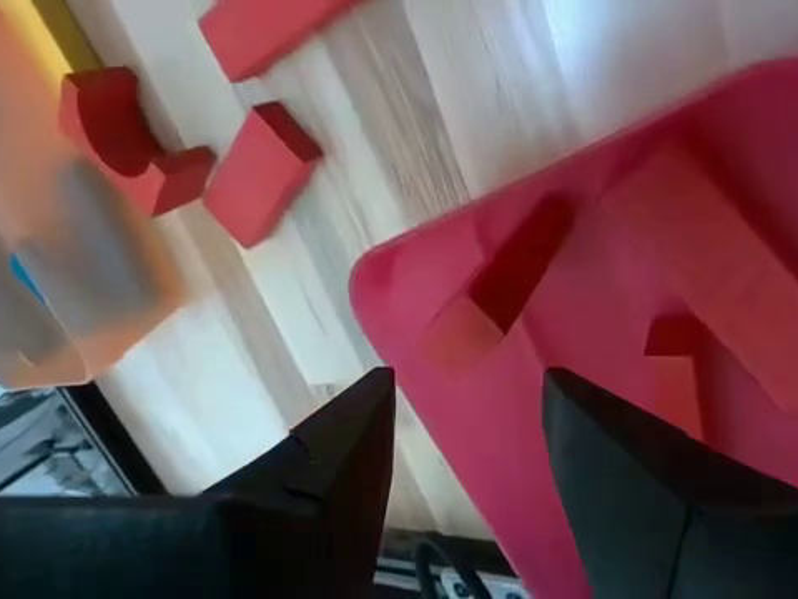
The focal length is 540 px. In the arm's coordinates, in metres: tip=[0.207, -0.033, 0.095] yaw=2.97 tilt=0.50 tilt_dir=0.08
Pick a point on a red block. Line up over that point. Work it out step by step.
Red block: at (158, 177)
Going straight down, the gripper lands at: (526, 323)
Error right in the image ≈ -0.175 m
Error up in the image ≈ 0.012 m
Image right, in the arm's axes = (cos(yaw), sin(yaw)) = (cos(2.97), sin(2.97)) = (-0.985, 0.171)
Image up, in the arm's axes = (-sin(yaw), cos(yaw)) = (-0.171, -0.985)
Move = error right * image right + error up * image up = -0.175 * (-0.985, 0.171) + 0.012 * (-0.171, -0.985) = (0.170, -0.042) m
Target = tip + move = (0.207, -0.033) + (0.170, -0.042) = (0.377, -0.075) m
Length of the move = sqrt(0.170^2 + (-0.042)^2) = 0.175 m
Lined up before the move (within 0.02 m)? 0.175 >= 0.02, so no
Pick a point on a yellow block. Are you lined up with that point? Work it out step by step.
Yellow block: at (44, 30)
Going straight down, the gripper lands at: (526, 323)
Error right in the image ≈ -0.236 m
Error up in the image ≈ 0.069 m
Image right, in the arm's axes = (cos(yaw), sin(yaw)) = (cos(2.97), sin(2.97)) = (-0.985, 0.171)
Image up, in the arm's axes = (-sin(yaw), cos(yaw)) = (-0.171, -0.985)
Move = error right * image right + error up * image up = -0.236 * (-0.985, 0.171) + 0.069 * (-0.171, -0.985) = (0.221, -0.108) m
Target = tip + move = (0.207, -0.033) + (0.221, -0.108) = (0.428, -0.141) m
Length of the move = sqrt(0.221^2 + (-0.108)^2) = 0.246 m
Lined up (within 0.02 m)? 0.246 >= 0.02, so no
